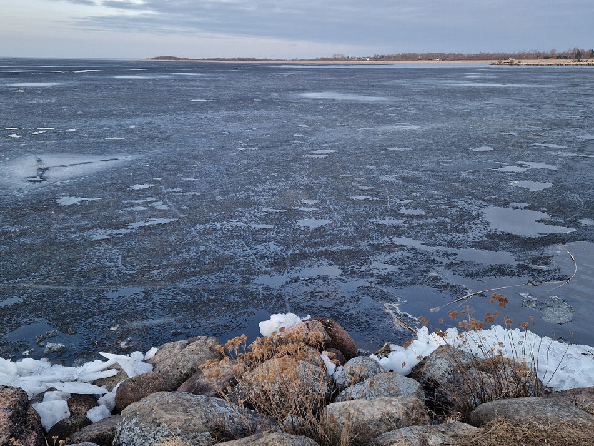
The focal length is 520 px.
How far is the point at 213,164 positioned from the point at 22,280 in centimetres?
626

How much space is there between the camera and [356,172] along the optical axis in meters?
11.1

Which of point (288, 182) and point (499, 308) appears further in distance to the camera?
point (288, 182)

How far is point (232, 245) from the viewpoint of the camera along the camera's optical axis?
23.8 ft

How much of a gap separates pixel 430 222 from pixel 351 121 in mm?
10617

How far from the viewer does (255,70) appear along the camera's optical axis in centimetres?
7120

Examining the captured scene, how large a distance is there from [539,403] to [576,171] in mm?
9194

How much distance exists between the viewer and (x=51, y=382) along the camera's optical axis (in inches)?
172

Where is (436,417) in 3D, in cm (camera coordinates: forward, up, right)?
(392, -144, 103)

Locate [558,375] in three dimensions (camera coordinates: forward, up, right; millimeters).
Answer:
(4535, -1293, 2226)

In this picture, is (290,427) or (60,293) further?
(60,293)

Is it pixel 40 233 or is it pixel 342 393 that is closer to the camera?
pixel 342 393

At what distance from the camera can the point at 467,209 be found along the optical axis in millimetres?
8783

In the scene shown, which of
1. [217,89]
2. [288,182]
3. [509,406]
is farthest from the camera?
[217,89]

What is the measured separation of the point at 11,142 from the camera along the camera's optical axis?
14040 millimetres

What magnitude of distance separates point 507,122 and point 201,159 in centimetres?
1116

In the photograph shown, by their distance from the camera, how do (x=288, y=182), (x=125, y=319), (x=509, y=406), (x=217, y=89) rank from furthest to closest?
(x=217, y=89), (x=288, y=182), (x=125, y=319), (x=509, y=406)

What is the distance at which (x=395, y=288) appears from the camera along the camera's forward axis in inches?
242

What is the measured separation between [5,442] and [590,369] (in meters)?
4.61

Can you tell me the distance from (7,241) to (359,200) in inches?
220

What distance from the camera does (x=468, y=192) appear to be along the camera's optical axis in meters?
9.74

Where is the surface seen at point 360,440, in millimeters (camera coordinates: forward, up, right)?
(3381, -1400, 405)

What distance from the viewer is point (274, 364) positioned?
12.6 feet
